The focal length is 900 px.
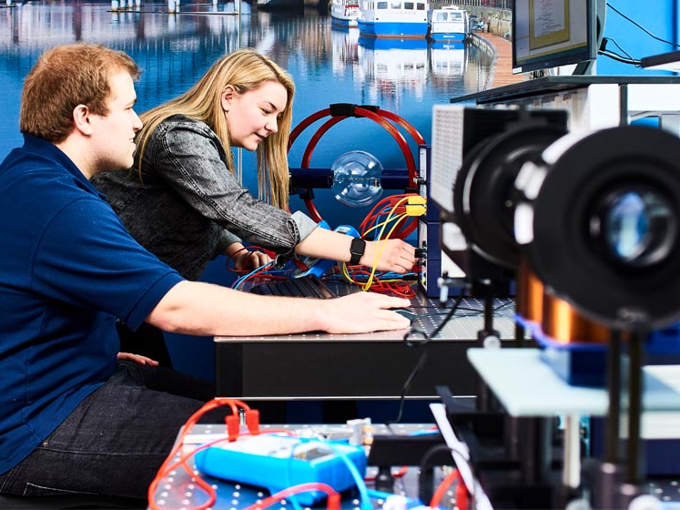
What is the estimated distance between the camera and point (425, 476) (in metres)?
1.02

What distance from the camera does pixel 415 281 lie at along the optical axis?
7.82 ft

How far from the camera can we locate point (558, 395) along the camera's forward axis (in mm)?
657

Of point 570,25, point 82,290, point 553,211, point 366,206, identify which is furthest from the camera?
point 366,206

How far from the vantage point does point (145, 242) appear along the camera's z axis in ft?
7.75

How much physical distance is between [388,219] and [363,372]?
57cm

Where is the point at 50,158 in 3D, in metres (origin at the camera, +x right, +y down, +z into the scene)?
(-0.54, -0.18, 1.69)

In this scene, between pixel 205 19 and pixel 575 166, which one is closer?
pixel 575 166

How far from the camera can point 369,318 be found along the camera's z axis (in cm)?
174

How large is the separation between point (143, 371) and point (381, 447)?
119 centimetres

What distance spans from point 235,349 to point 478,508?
2.81 ft

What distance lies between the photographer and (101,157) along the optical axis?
71.2 inches

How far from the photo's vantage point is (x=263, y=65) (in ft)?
8.07

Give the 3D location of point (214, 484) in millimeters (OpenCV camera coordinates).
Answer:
(-149, 272, 1064)

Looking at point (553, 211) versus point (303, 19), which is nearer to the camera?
point (553, 211)

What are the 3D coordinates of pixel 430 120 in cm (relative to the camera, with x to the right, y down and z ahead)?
(32, -47, 314)

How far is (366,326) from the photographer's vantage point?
1.73 meters

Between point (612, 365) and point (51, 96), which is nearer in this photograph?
point (612, 365)

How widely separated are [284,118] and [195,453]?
1.65 metres

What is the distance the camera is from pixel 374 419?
3.08 meters

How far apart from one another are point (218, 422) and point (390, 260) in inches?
25.1

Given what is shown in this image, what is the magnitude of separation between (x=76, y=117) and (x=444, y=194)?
997 millimetres

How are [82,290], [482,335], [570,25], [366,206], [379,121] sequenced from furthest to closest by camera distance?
[366,206] → [379,121] → [570,25] → [82,290] → [482,335]
